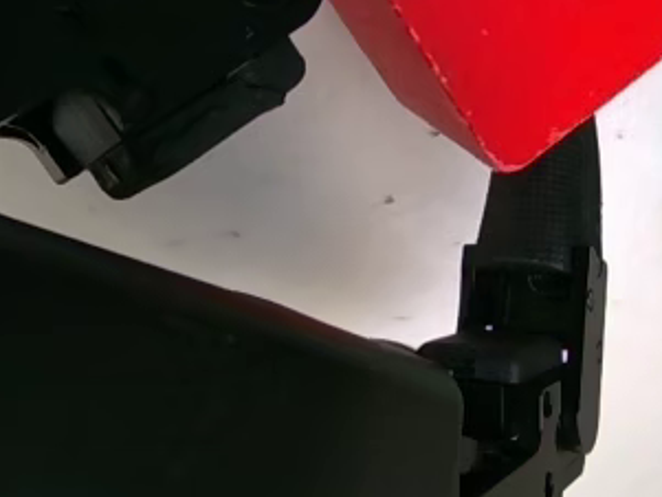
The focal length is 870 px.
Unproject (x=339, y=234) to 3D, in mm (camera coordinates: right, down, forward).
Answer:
(3, -5, 261)

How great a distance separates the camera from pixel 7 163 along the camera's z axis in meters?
0.207

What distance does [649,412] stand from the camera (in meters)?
0.433

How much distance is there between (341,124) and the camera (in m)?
0.233

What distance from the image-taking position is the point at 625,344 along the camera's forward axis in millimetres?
375

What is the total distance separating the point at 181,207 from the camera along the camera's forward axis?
0.233 metres

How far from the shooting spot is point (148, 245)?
9.37 inches

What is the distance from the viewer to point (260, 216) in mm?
244

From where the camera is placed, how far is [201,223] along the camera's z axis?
239mm

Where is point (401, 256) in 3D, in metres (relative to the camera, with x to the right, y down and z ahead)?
(0.023, 0.002, 0.278)

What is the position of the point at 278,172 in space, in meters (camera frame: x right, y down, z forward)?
(-0.014, -0.021, 0.236)

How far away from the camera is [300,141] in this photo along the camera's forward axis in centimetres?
23.1
